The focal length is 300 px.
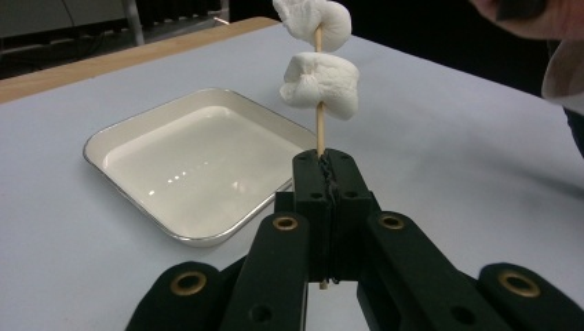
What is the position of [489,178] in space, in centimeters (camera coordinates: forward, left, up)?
(28.2, -19.0, -1.3)

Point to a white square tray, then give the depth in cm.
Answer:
(138, 138), 26.4 cm

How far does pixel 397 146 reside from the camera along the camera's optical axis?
303 mm

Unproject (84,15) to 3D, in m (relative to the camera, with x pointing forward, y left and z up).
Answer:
(1.389, 0.967, 0.701)

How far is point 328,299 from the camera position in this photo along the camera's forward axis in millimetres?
178

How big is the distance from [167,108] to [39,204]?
0.125 m

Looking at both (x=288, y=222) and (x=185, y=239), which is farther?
(x=185, y=239)

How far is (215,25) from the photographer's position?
2.077 meters

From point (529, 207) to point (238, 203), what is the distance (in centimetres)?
25.0

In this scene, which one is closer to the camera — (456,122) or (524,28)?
(524,28)

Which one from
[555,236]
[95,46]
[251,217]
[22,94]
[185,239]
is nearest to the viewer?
[185,239]

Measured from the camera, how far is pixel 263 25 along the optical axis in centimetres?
55.5

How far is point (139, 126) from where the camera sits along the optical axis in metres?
0.264

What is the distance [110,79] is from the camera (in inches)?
13.40

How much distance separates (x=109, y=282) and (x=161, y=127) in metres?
0.150

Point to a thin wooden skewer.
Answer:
[318, 130]

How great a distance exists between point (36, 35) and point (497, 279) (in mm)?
2080

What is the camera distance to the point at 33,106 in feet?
0.940

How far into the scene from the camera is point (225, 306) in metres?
0.058
